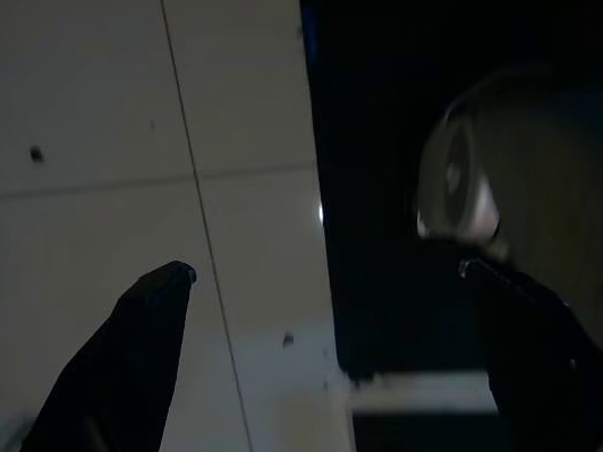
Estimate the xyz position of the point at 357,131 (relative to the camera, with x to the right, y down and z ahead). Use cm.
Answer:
(6.9, -11.5, 55.7)

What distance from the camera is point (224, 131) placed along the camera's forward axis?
596mm

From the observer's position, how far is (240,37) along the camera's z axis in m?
0.550

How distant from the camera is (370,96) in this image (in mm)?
540

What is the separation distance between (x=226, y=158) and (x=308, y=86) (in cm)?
14.5

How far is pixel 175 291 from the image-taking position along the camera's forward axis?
3.83 inches

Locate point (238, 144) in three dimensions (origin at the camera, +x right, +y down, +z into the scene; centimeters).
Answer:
(-8.2, -10.7, 59.8)

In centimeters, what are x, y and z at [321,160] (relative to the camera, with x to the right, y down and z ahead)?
(2.6, -8.3, 58.1)

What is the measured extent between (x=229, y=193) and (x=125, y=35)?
0.239 meters

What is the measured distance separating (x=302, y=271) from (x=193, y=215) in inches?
6.72

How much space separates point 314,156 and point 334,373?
1.069 ft

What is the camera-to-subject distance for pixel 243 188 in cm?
61.7

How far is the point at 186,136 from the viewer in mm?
608

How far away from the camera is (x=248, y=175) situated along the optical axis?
2.001 ft

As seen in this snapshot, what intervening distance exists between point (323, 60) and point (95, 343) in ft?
1.678

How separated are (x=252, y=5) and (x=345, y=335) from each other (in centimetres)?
45.4

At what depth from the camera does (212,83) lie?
577mm

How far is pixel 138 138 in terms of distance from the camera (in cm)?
62.0
